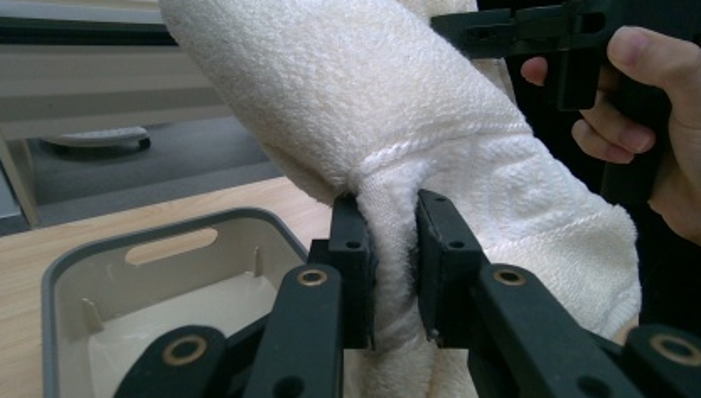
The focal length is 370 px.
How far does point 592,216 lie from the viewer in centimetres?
12.9

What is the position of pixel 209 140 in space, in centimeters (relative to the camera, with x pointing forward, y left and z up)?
(194.7, 74.8, 31.0)

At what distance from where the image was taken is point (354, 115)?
0.10 m

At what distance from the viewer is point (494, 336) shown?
63mm

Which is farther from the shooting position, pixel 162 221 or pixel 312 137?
pixel 162 221

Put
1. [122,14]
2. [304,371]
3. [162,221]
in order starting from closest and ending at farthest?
1. [304,371]
2. [162,221]
3. [122,14]

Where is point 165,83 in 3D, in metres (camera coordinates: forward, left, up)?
(1.312, 0.663, 0.415)

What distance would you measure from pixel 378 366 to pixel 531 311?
0.04 m

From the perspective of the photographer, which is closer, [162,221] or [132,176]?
[162,221]

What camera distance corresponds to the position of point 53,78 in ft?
3.60

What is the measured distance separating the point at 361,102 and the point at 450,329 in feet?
0.20

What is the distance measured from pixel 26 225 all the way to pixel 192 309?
4.179 feet

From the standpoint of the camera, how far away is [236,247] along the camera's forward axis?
397mm

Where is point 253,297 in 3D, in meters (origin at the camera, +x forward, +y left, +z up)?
(0.392, 0.104, -0.106)

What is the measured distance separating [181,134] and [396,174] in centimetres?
212.5

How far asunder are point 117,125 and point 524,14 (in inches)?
56.53

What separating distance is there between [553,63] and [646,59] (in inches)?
2.07

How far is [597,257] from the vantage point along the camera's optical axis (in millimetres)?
128

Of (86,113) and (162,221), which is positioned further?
(86,113)

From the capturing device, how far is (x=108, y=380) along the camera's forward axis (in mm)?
301

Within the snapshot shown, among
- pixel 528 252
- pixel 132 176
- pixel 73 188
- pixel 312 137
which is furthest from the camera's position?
pixel 132 176

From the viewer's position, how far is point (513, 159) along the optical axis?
12.6 cm

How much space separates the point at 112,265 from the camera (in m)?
0.33
